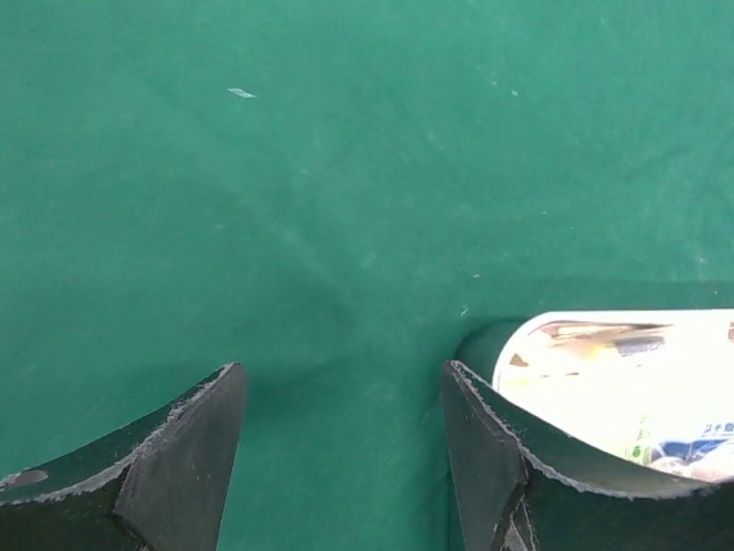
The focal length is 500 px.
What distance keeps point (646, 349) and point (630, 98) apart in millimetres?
137

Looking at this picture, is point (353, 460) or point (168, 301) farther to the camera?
point (353, 460)

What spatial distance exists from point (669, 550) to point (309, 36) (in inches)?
8.27

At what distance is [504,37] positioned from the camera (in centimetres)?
24.0

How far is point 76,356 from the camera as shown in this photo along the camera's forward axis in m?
0.173

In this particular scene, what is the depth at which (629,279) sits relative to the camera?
261 millimetres

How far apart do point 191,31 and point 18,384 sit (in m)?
0.141

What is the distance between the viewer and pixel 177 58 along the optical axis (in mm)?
189

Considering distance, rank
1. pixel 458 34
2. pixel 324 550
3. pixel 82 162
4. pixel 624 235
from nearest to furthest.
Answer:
pixel 82 162 < pixel 324 550 < pixel 458 34 < pixel 624 235

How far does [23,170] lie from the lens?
171mm

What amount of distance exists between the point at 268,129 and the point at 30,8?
3.46 inches

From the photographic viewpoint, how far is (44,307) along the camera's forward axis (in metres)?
0.171

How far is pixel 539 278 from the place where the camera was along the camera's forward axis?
9.50 inches

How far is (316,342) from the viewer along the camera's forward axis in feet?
0.665

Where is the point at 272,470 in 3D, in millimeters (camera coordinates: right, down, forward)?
(-37, 77, 195)

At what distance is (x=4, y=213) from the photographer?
168 mm

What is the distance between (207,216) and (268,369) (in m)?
0.063

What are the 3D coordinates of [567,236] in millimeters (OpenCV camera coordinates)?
(100, -19, 248)

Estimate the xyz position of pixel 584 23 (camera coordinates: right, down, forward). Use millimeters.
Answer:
(112, -130, 258)

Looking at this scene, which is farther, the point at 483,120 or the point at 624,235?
the point at 624,235

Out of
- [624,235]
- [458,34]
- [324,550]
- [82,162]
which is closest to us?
[82,162]

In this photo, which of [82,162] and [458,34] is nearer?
[82,162]
